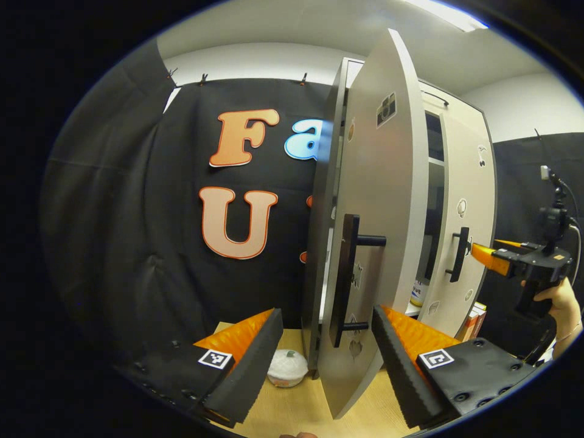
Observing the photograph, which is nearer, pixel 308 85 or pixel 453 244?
pixel 453 244

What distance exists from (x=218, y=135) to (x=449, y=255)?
0.951 meters

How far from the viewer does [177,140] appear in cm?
71.2

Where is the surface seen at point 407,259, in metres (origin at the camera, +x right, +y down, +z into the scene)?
(0.086, 0.035, 0.124)

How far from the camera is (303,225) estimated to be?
76.7cm

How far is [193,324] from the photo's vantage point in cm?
73.2

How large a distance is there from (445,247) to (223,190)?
2.529 ft

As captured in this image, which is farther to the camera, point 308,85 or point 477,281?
point 308,85

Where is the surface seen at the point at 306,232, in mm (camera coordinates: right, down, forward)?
(58, 62, 766)

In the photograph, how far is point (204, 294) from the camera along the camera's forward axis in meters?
0.760

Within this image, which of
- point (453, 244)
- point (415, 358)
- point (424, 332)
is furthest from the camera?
point (453, 244)

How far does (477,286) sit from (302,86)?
3.968 feet

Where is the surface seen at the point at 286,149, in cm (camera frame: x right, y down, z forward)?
(-3.0, -32.1, 75.6)

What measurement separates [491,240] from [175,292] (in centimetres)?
122.7

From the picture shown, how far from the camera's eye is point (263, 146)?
2.464 ft

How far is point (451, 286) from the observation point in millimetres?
334

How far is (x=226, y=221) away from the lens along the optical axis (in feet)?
2.465

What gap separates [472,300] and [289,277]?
2.269ft

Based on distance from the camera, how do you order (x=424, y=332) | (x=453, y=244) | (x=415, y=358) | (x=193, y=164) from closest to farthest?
(x=415, y=358) → (x=424, y=332) → (x=453, y=244) → (x=193, y=164)

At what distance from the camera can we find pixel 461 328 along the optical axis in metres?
0.343

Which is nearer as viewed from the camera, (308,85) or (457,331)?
(457,331)

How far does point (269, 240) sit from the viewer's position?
0.764 m

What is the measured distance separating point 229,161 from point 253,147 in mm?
119
